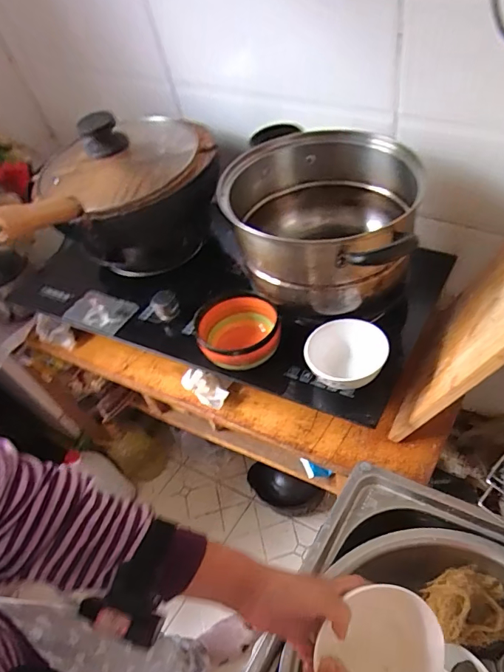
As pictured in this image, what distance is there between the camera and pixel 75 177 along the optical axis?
2.744 feet

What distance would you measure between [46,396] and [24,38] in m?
0.786

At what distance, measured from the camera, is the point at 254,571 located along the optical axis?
376 mm

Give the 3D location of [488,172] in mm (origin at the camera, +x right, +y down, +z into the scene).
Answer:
(372, -243, 689)

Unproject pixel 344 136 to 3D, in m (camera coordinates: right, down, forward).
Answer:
(0.146, -0.274, 0.695)

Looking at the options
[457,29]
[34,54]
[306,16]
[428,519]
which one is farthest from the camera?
[34,54]

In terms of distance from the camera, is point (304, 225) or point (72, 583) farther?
point (304, 225)

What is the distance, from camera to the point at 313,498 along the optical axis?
1.174m

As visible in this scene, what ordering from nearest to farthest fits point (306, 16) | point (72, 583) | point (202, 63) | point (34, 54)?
point (72, 583), point (306, 16), point (202, 63), point (34, 54)

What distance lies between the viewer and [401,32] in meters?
0.649

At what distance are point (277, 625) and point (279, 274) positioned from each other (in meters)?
0.416

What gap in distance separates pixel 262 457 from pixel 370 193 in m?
0.511

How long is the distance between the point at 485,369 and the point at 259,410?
15.18 inches

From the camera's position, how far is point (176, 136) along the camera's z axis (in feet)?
2.791

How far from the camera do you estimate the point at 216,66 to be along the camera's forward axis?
874mm

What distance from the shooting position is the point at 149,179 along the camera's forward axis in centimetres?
80.6

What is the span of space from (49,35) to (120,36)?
17.5cm

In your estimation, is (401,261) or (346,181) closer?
(401,261)

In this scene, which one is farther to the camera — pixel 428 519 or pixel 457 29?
pixel 457 29

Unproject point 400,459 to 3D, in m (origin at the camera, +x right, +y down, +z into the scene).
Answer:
(0.229, 0.193, 0.622)

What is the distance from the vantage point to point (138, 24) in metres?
0.918

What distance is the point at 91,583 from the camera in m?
0.366

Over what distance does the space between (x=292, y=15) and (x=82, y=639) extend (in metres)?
0.905
